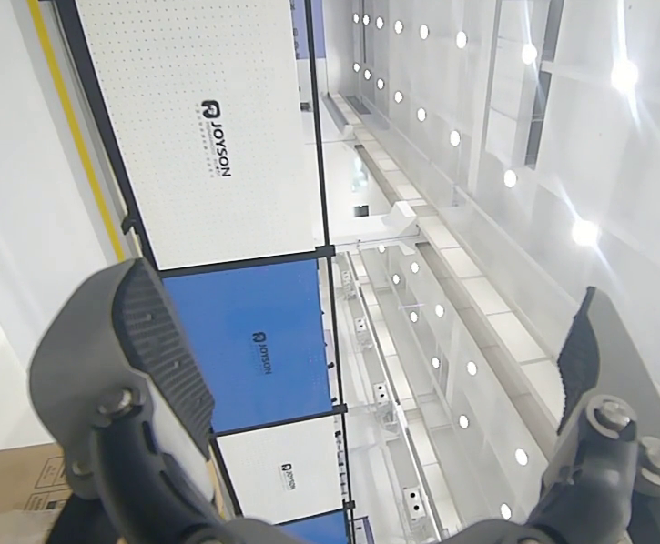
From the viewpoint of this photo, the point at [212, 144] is 2.34 m away.
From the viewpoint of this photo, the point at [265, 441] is 3.59 m away.
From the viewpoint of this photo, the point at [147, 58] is 2.11 m away.
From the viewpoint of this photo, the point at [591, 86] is 7.37 m away.
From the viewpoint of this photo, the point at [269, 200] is 2.53 m away.
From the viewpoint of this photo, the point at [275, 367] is 3.19 m away.
